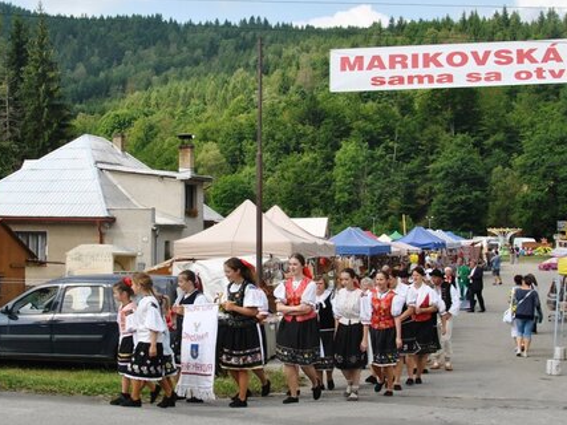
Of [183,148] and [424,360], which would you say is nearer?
[424,360]

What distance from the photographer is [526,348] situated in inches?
688

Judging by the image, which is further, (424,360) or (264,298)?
(424,360)

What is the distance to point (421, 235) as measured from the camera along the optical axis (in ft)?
145

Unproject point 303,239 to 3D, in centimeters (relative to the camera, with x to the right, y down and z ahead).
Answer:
(56, 76, 2422)

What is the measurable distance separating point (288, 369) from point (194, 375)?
1.18m

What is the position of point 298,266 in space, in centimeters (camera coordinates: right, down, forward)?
(18, 67, 1086)

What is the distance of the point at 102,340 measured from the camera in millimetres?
14116

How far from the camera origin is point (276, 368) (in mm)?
15208

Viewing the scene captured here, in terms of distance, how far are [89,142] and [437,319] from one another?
27.2 metres

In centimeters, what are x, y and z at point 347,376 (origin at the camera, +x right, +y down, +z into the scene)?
(87, 224, 1183)

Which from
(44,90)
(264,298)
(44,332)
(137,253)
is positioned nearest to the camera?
(264,298)

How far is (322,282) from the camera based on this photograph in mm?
12844

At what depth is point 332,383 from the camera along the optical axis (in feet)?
42.0

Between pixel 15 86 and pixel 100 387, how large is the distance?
236 feet

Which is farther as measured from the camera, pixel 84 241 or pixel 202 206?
pixel 202 206

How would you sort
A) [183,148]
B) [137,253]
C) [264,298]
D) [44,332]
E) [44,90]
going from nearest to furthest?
[264,298] → [44,332] → [137,253] → [183,148] → [44,90]

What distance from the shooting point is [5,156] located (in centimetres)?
7016

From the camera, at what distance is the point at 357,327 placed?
12.0 m

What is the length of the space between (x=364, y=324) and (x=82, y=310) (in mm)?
5077

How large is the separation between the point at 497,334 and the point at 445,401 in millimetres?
11142

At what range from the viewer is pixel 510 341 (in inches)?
803

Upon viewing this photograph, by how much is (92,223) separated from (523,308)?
1980 cm
